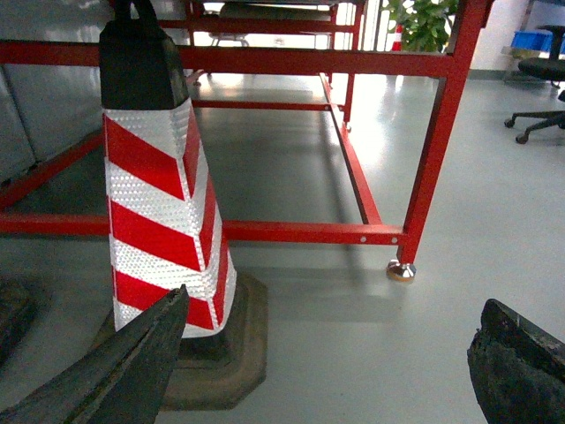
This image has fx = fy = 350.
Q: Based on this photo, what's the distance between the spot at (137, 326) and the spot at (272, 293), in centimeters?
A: 85.4 cm.
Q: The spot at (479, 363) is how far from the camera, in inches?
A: 3.7 in.
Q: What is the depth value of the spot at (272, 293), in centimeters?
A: 91.9 cm.
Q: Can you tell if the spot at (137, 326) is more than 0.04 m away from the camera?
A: Yes.
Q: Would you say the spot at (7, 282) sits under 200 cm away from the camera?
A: Yes.
